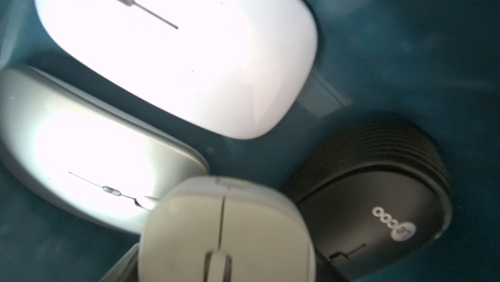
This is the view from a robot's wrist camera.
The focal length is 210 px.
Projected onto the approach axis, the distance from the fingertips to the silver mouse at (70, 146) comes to 1.5 cm.
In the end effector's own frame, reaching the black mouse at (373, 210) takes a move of 6.0 cm right, 2.5 cm up and 0.0 cm forward.
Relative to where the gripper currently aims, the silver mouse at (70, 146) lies 6.8 cm left and 4.5 cm up.
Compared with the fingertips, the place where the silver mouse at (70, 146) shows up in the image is higher.
